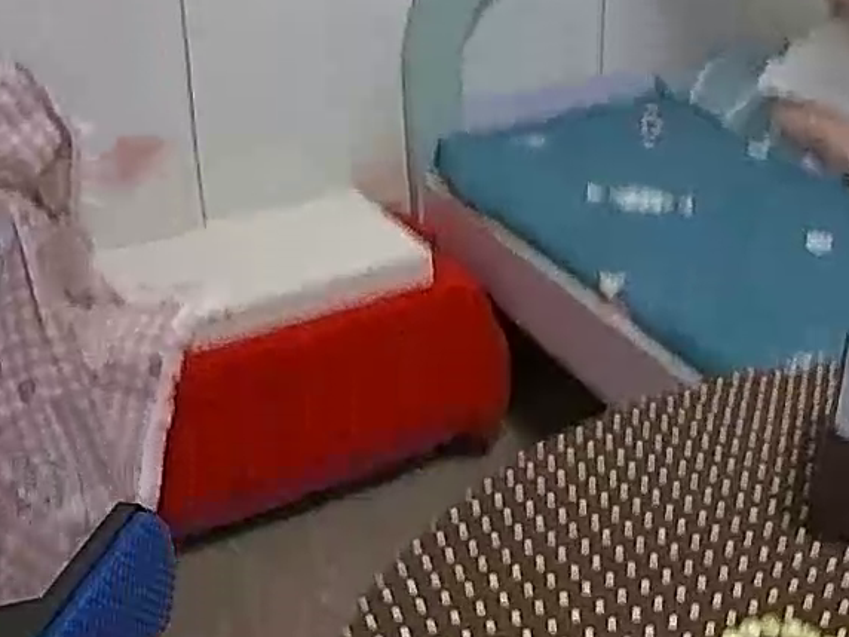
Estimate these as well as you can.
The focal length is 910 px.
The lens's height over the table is 31 cm.
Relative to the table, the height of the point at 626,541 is 0 cm.
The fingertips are 22 cm off the table.
